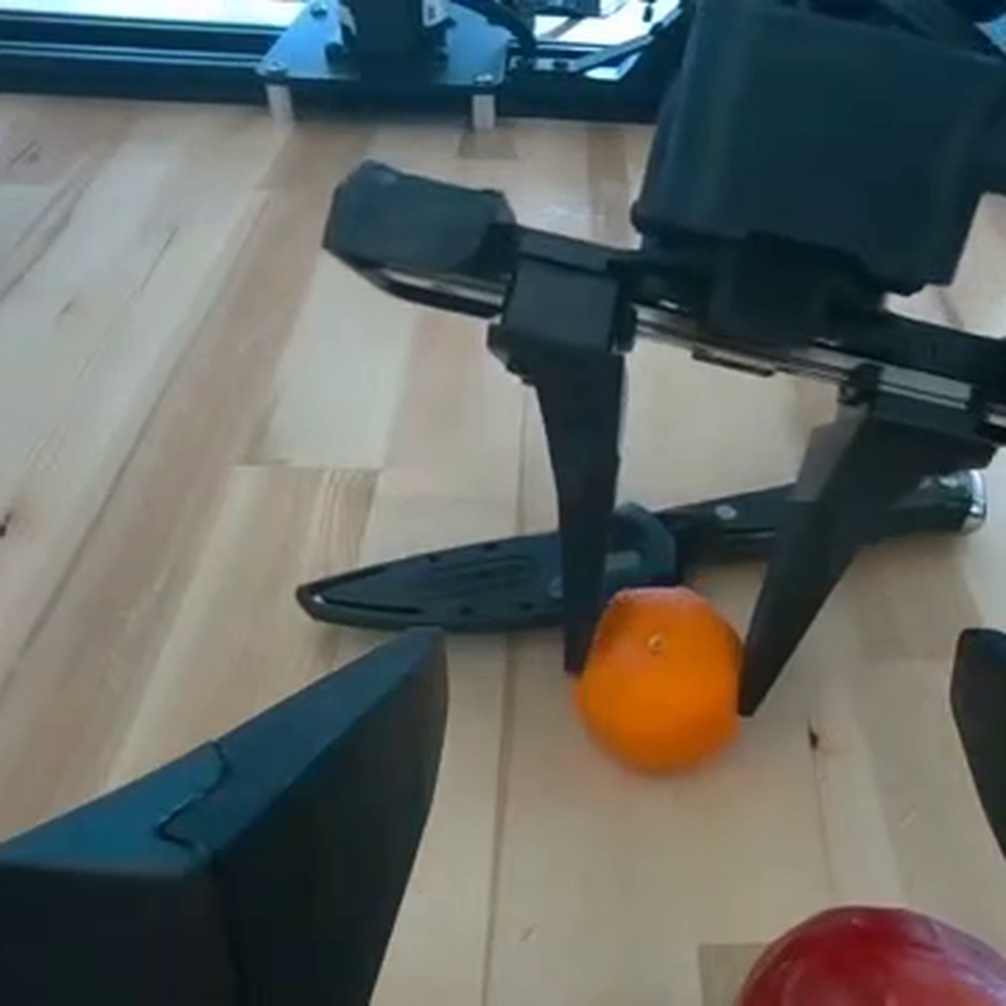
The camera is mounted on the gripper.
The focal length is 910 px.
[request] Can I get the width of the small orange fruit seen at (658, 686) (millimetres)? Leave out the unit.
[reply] 36
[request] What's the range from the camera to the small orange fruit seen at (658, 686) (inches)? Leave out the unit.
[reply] 7.8
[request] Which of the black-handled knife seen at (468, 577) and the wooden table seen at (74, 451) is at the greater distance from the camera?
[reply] wooden table
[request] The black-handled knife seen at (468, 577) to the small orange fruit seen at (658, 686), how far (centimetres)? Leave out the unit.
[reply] 6.6
